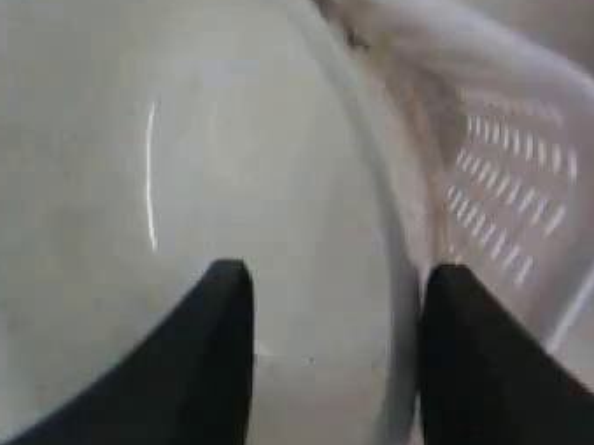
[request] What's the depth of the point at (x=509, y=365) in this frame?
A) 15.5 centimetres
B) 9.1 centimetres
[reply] B
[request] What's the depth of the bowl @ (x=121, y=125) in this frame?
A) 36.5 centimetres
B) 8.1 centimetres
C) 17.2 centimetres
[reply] C
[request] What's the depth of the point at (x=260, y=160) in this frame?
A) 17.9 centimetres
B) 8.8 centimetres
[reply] A
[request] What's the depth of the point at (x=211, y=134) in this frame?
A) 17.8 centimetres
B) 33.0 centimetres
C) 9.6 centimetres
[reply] A
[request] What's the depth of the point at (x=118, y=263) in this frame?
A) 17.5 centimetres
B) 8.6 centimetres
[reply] A
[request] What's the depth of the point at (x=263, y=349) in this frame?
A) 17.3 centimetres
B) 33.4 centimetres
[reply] A
